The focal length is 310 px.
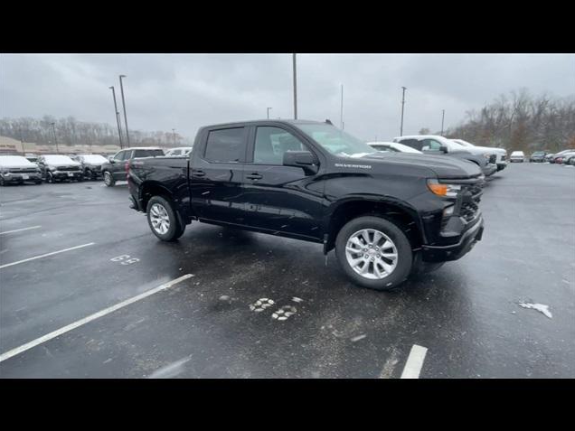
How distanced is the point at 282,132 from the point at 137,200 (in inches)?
136

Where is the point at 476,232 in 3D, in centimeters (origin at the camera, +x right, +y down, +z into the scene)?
(223, 20, 369)

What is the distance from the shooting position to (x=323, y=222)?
3871 mm

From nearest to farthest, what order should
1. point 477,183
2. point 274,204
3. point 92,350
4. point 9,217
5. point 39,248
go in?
point 92,350 < point 477,183 < point 274,204 < point 39,248 < point 9,217

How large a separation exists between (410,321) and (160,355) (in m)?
2.28

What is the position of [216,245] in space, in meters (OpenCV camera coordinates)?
(-1.26, 0.53, 5.55)

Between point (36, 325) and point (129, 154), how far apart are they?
47.8 ft

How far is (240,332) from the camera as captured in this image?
2.89 meters

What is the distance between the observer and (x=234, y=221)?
476 centimetres

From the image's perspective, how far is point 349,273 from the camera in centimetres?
375

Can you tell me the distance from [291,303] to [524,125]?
74.6 m

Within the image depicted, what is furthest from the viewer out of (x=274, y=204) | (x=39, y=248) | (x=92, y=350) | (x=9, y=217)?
(x=9, y=217)

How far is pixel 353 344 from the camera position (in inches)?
105

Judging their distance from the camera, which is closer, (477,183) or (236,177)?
(477,183)

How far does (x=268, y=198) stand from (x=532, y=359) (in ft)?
10.3

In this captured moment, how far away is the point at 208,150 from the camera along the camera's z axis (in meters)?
4.99

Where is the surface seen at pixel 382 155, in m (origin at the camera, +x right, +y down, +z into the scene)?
(1.22, -0.76, 4.01)

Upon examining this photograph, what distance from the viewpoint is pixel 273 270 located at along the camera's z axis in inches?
170

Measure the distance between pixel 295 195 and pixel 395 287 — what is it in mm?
1633

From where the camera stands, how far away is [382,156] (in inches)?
154

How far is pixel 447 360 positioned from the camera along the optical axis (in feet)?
8.03

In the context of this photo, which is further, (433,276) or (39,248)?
(39,248)

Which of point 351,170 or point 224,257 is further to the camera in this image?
point 224,257
